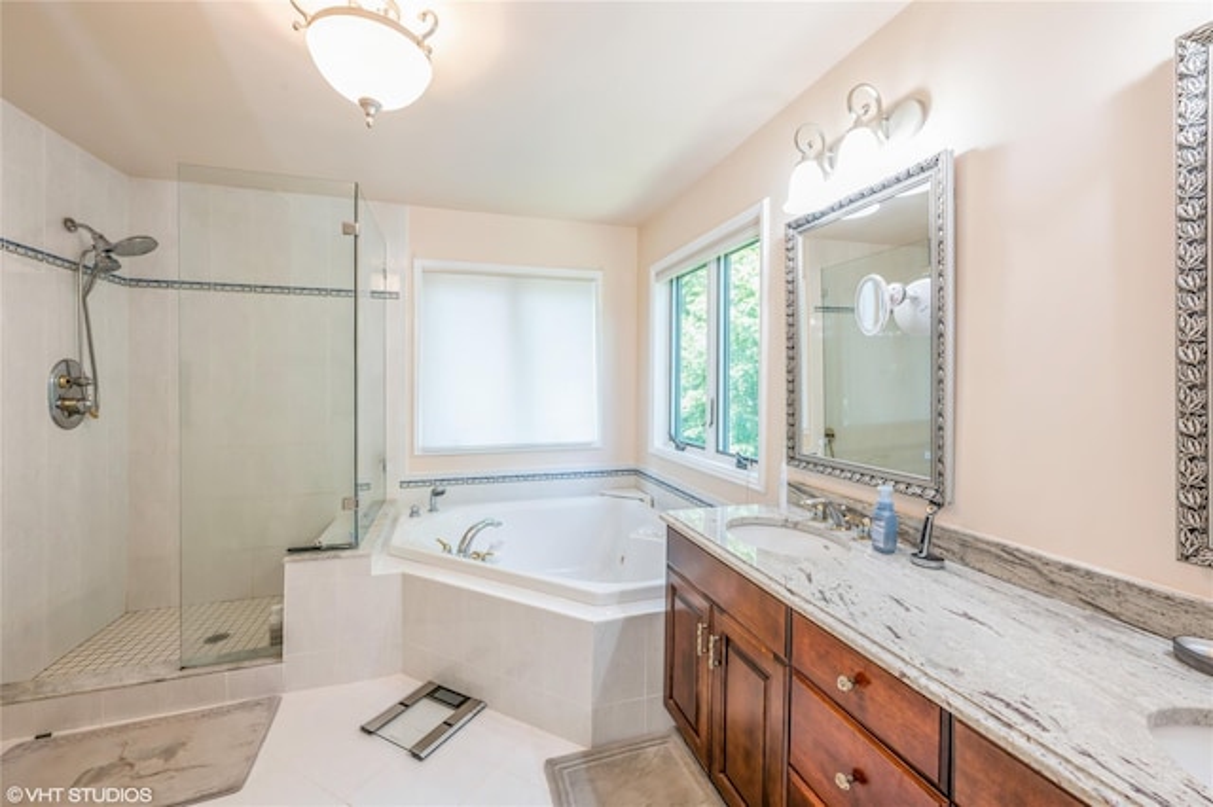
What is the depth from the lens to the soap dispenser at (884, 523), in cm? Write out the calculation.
Edge pixels: (884, 483), (884, 554)
Physical size across the line of sight ≈ 18.7 cm
Apparent size = 554 − 483 = 71 px
Focal length ≈ 500 px
Distance from the camera = focal length × physical size / apparent size = 500 × 18.7 / 71 = 131.7 cm
